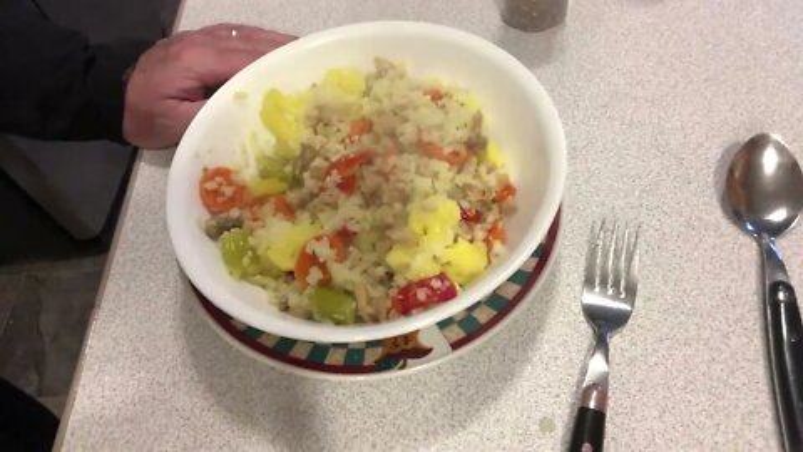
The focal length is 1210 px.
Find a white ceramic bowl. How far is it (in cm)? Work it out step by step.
Pixel: (358, 49)
Opposite edges: (168, 213), (552, 106)
Span in pixels = √((552 - 168)² + (213 - 106)²) = 399 px
True span ≈ 20.9 cm
Distance from the camera = focal length · true span / span in pixels = 1210 · 20.9 / 399 = 63.4 cm
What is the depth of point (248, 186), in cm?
64.0
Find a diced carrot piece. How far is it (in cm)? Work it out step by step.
Pixel: (219, 190)
Opposite edges: (204, 169), (233, 208)
Span in pixels = √((233 - 204)² + (208 - 169)²) = 49 px
True span ≈ 2.5 cm
Distance from the camera = focal length · true span / span in pixels = 1210 · 2.5 / 49 = 61.7 cm
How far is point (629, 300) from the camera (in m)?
0.595
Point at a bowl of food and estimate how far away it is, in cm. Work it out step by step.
Pixel: (365, 183)
Opposite edges: (171, 240), (559, 123)
Span in pixels = √((559 - 171)² + (240 - 123)²) = 405 px
True span ≈ 20.6 cm
Distance from the camera = focal length · true span / span in pixels = 1210 · 20.6 / 405 = 61.5 cm
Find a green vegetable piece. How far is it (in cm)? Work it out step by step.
Pixel: (238, 253)
Opposite edges: (230, 231), (248, 275)
Span in pixels = √((248 - 230)² + (275 - 231)²) = 48 px
True span ≈ 2.3 cm
Distance from the camera = focal length · true span / span in pixels = 1210 · 2.3 / 48 = 58.0 cm
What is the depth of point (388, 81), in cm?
65.5
